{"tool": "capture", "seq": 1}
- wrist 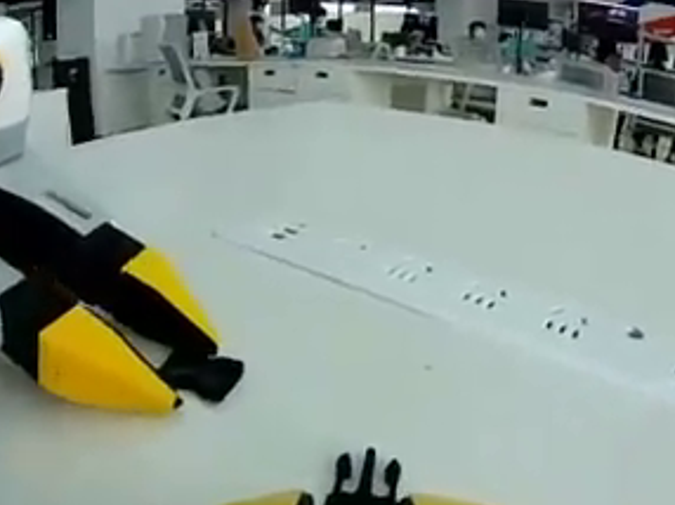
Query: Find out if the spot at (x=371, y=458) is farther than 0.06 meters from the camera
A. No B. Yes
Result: B
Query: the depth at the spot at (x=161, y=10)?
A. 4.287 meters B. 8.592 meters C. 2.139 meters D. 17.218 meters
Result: A
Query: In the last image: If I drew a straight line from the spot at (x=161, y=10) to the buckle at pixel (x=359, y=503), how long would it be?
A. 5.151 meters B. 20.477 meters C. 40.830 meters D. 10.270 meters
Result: A
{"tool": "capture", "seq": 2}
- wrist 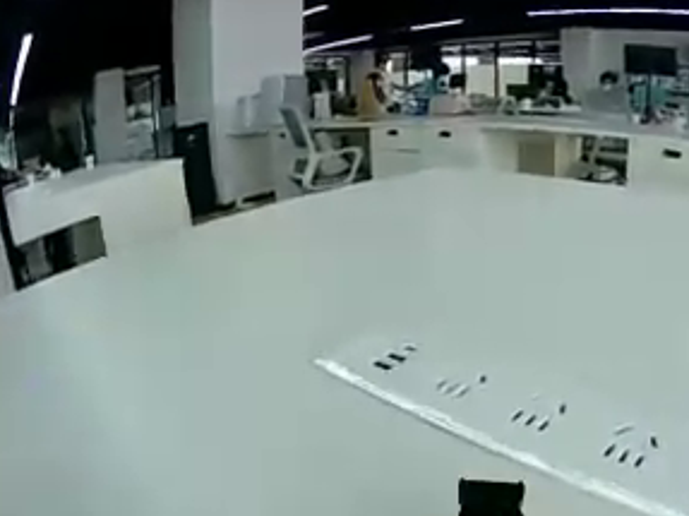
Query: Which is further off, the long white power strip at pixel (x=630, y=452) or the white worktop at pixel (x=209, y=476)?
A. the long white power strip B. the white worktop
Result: B
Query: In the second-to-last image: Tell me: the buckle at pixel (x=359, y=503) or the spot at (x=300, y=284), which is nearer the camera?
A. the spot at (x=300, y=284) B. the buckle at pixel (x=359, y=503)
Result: B
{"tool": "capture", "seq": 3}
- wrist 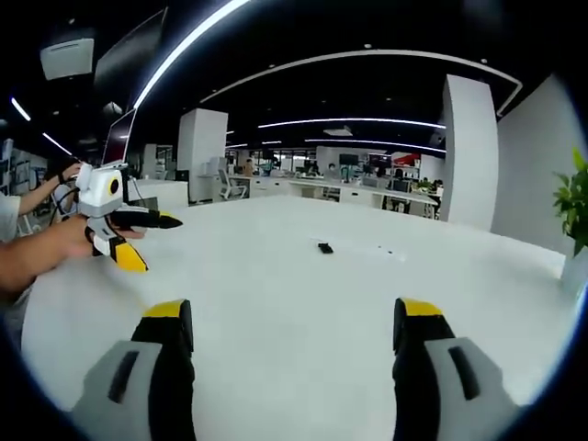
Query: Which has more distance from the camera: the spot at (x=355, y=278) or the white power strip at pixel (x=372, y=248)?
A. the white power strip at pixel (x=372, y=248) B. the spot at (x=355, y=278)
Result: A
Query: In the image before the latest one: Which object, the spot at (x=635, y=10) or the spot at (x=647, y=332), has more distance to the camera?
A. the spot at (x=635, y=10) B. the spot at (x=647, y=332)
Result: A
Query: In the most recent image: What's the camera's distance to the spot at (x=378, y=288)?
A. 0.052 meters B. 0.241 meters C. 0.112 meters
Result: B
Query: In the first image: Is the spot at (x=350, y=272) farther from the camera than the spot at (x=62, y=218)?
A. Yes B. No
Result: A
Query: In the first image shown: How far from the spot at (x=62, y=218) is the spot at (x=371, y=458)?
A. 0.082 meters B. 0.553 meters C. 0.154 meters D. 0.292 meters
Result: C
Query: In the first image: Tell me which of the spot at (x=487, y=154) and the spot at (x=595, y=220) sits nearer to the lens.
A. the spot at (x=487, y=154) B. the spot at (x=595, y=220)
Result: B
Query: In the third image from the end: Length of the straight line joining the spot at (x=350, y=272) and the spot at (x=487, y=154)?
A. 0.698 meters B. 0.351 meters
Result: B
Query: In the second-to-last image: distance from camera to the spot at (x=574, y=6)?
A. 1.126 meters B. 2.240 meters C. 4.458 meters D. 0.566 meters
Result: C
